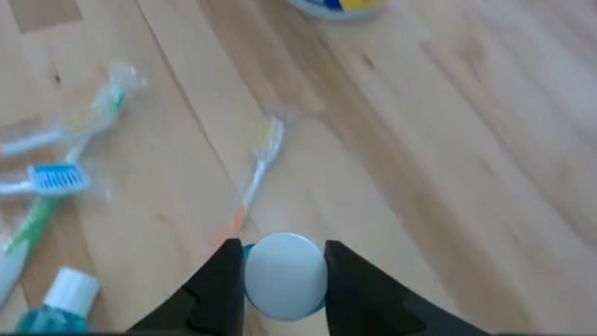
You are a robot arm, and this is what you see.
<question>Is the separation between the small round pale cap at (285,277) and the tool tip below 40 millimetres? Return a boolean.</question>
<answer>true</answer>
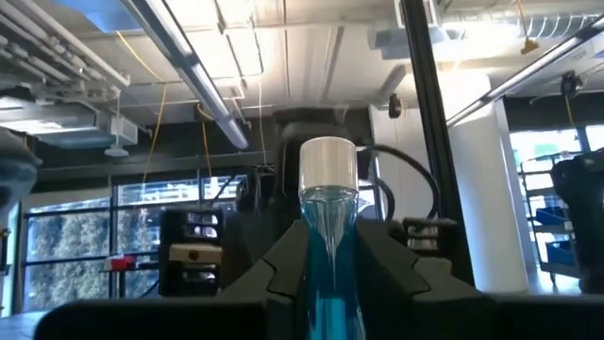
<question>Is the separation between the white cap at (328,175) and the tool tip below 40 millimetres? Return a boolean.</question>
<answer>true</answer>
